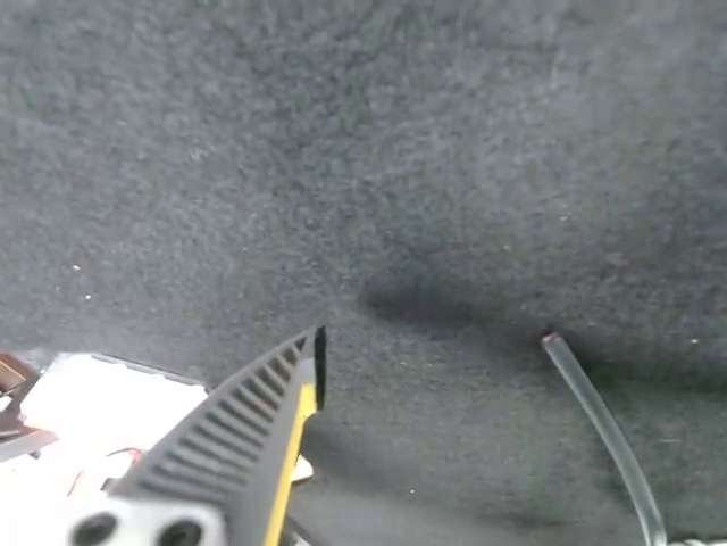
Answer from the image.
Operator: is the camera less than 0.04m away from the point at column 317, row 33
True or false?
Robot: false
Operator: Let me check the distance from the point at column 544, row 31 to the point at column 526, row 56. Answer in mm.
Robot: I get 4mm.
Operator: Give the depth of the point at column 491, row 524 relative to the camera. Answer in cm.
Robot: 22.1cm, roughly.
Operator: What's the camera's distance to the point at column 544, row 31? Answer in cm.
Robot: About 8.0cm from the camera.
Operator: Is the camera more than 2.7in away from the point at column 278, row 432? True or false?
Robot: true
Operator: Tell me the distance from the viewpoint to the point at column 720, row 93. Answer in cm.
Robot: 8.0cm, roughly.
